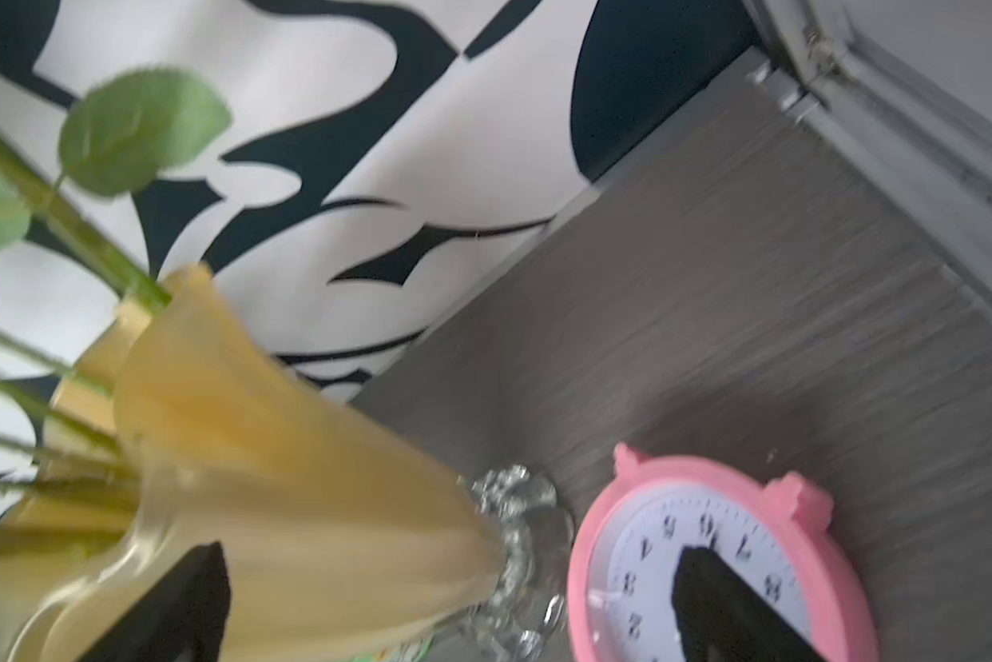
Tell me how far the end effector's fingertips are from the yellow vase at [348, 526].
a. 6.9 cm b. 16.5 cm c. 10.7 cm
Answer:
c
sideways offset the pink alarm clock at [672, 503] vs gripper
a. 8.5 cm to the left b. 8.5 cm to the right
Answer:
b
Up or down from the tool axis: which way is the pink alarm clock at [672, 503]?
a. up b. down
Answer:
b
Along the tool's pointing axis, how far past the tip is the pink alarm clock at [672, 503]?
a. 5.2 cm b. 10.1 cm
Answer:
b
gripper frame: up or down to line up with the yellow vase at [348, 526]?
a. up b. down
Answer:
b
